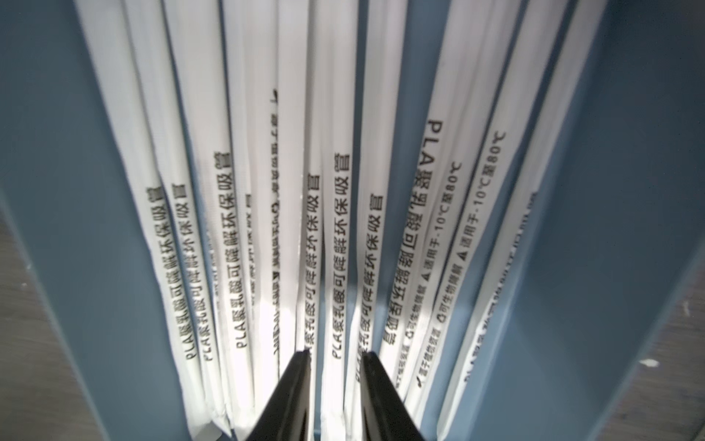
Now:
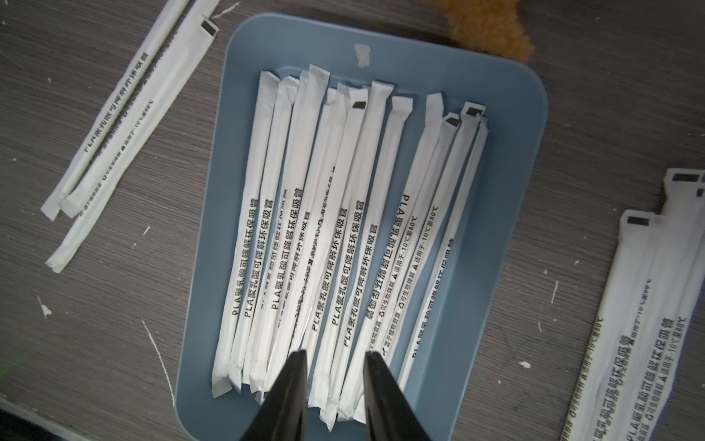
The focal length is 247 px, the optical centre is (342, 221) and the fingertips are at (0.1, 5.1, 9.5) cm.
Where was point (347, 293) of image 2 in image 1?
[347, 315]
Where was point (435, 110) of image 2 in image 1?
out of view
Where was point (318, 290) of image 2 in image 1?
[300, 316]
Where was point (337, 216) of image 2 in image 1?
[304, 191]
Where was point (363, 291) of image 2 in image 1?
[374, 308]
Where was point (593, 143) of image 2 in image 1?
out of view
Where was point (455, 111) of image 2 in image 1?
out of view
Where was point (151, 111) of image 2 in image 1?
out of view
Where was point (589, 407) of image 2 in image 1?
out of view
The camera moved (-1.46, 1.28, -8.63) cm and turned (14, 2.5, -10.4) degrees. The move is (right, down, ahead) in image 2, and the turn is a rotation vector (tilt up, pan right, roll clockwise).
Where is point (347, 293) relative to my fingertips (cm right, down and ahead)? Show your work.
In image 1: (347, 315)
Lens distortion: small
Corrected for the turn = (347, 315) rotated by (-14, -2.5, 10.4) degrees = (311, 391)
Shift in y = 391 - 293 = 98 px
Pixels from centre = 391 - 221 = 170 px
Depth = (focal length × move down - pixels from centre × move ahead) / shift = (247 × 1.28 - 170 × (-8.63)) / 98 = (316.16 - (-1467.1)) / 98 = 1783.26 / 98 = 18.2 cm
Right of the camera ≈ 0.3 cm
Down from the camera ≈ 5.0 cm
From the fingertips = (right, down, depth) - fingertips = (0.3, 5.0, 18.2) - (0.1, 5.1, 9.5) = (0.2, -0.1, 8.7) cm
Is that point where the fingertips would close? no
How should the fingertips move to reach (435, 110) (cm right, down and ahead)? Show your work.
In image 1: out of view, so can't triangulate
Estimated depth ≈ 16.5 cm
Right of the camera ≈ 6.2 cm
Down from the camera ≈ -6.9 cm
From the fingertips = (right, down, depth) - fingertips = (6.2, -6.9, 16.5) - (0.1, 5.1, 9.5) = (6.1, -12.0, 7.0) cm
Is that point where the fingertips would close? no
